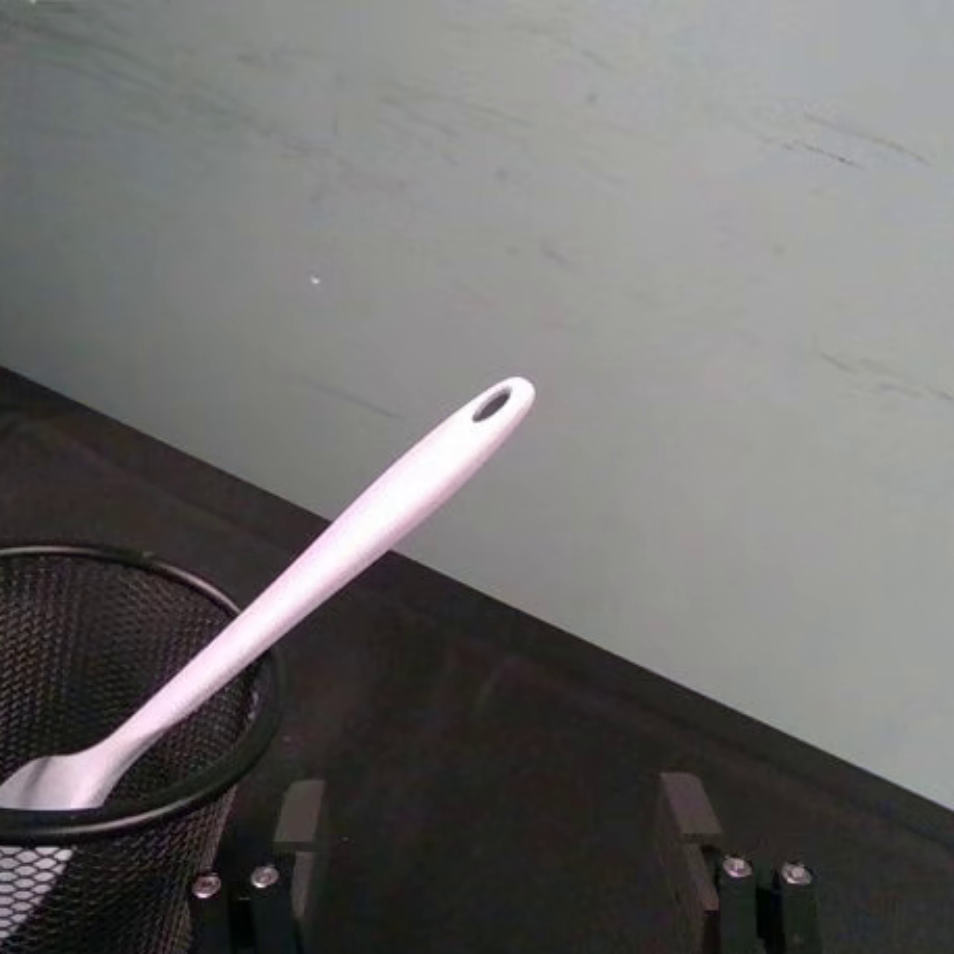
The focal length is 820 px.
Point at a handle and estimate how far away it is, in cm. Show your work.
Pixel: (459, 446)
Edge pixels: (119, 752), (529, 383)
Span in pixels = sqrt((529 - 119)**2 + (752 - 383)**2) = 552 px
True span ~ 13.6 cm
Distance = focal length * true span / span in pixels = 820 * 13.6 / 552 = 20.2 cm
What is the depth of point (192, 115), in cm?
71.1
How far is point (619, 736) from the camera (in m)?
0.372
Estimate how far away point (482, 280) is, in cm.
68.6
